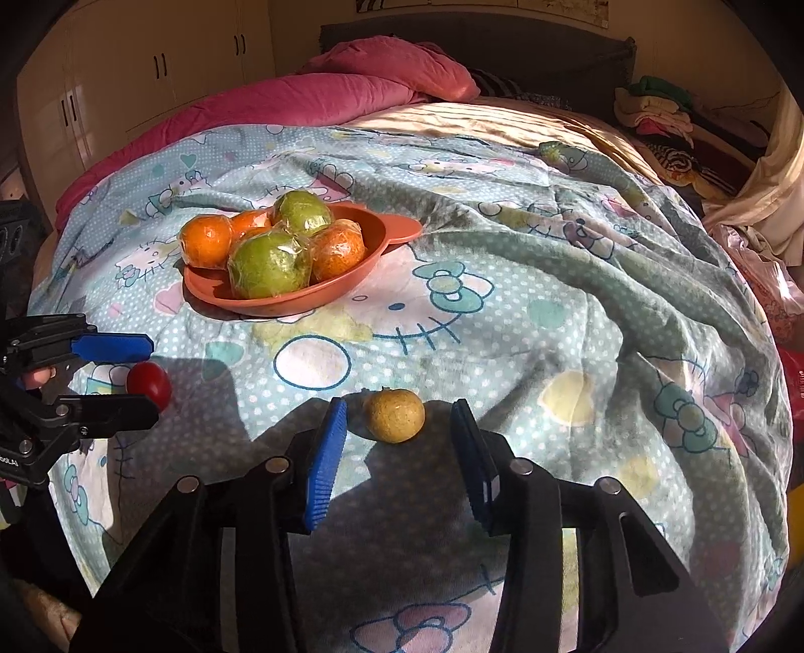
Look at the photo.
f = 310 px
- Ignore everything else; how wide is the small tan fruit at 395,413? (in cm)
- 2.2 cm
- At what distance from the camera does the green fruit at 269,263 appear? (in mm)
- 134 mm
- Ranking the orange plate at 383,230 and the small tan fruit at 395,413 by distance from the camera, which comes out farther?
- the orange plate
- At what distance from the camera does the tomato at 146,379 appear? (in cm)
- 12.2 cm
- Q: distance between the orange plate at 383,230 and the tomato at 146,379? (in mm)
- 166 mm
